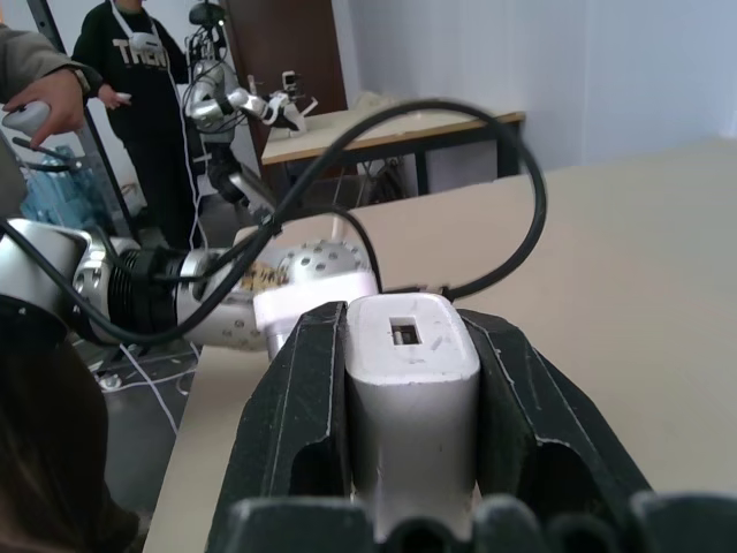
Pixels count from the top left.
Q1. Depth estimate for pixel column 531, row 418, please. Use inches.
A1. 2.4 in

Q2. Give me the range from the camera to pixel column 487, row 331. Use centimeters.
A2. 7.8 cm

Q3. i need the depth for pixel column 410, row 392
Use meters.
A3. 0.069 m

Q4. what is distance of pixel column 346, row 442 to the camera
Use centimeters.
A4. 6.8 cm

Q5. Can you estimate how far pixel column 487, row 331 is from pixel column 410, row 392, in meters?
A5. 0.018 m

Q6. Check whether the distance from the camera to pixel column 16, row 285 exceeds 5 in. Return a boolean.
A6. true

